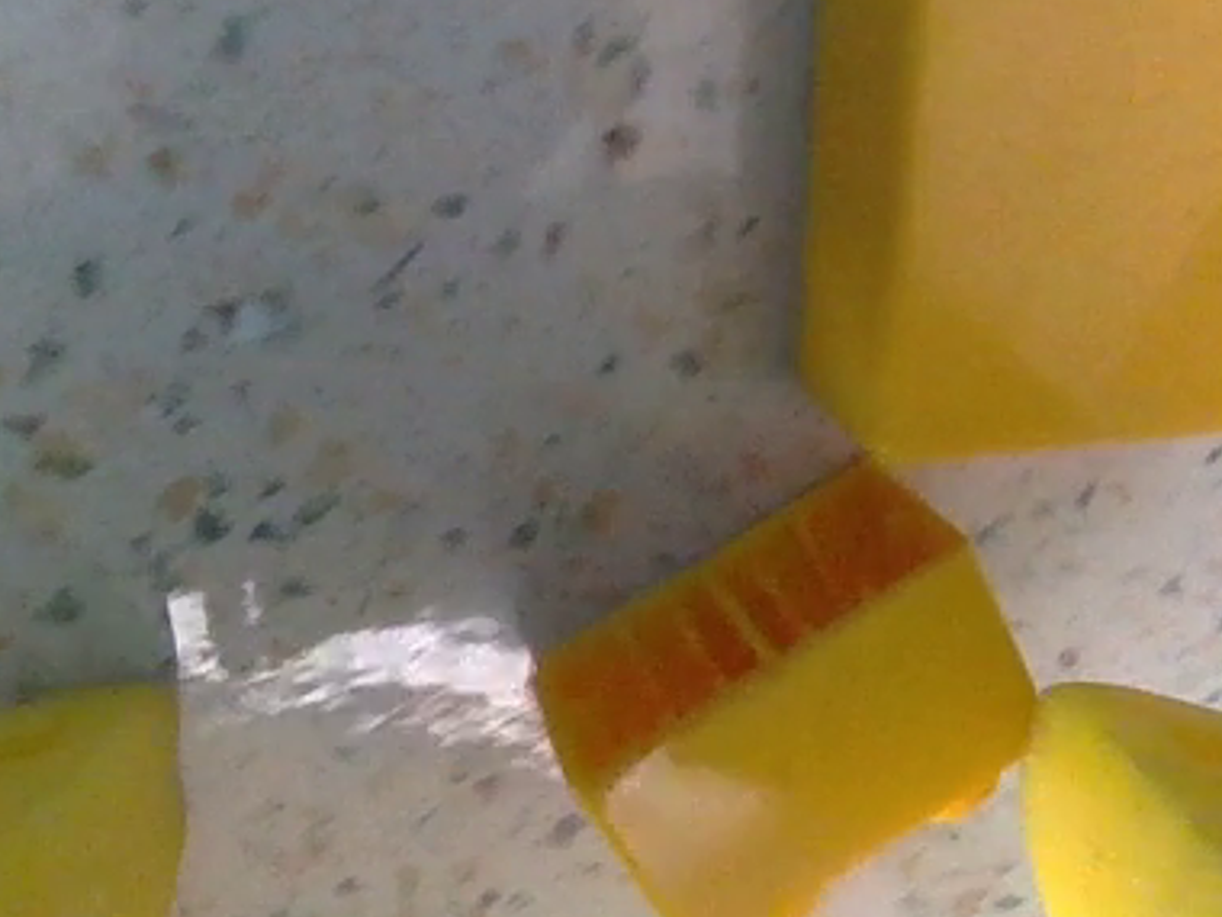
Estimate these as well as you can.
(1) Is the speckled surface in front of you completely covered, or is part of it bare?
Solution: Much of the speckled surface is bare.
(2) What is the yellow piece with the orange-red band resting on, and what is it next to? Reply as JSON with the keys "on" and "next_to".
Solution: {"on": "speckled pale surface", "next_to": "larger plain yellow block-like object"}
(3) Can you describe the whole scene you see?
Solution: I'm looking closely at a pale grey surface speckled with dark and brownish flecks, with a bright patch of glare on it. A large yellow block-like object is at the upper right, and a yellow piece with an orange-red band along one side is just below it. Rounded yellow shapes, probably my gripper's fingertips, come in at the lower left and lower right.
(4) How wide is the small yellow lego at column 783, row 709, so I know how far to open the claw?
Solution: It's about 32 millimeters across.
